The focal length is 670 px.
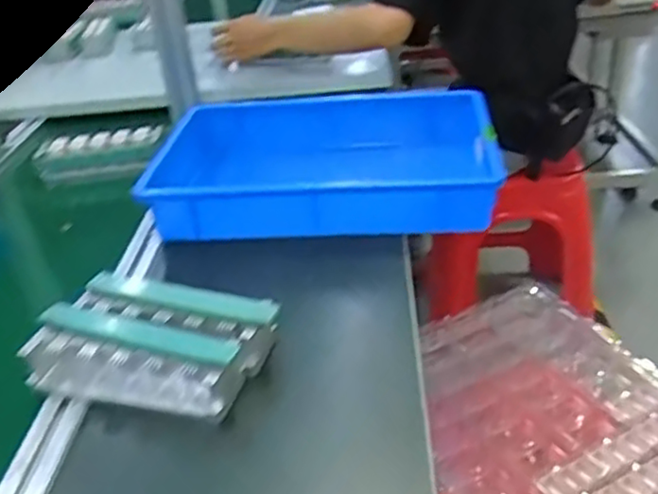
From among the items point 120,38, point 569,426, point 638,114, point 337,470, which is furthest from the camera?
point 638,114

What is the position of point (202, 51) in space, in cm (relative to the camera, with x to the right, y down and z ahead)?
(-25.9, -40.1, 138.3)

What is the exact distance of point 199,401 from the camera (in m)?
0.576

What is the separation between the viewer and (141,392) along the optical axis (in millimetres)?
599

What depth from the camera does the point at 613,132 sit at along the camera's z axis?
2645 mm

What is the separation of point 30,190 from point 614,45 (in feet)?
6.622

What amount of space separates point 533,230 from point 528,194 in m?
0.738

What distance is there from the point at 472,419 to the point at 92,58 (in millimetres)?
1274

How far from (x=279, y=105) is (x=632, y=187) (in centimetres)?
163.1

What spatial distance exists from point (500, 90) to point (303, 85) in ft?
1.498

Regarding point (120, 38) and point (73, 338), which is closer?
point (73, 338)

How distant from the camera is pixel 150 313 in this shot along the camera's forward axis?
63.5cm

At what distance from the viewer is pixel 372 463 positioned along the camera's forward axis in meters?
0.563

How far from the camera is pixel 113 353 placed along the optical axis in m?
0.597

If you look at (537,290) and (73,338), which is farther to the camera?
(537,290)

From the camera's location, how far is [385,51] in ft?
4.166

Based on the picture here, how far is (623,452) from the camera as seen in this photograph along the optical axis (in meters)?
0.785

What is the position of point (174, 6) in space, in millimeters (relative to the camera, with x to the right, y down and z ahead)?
(-227, -353, 987)

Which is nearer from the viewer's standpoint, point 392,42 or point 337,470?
point 337,470

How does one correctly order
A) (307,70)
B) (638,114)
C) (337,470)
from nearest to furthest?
(337,470) < (307,70) < (638,114)

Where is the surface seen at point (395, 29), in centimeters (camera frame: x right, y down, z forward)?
(12.0, -39.0, 121.0)

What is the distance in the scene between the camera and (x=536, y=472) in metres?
0.797

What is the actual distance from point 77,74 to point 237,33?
0.528 m
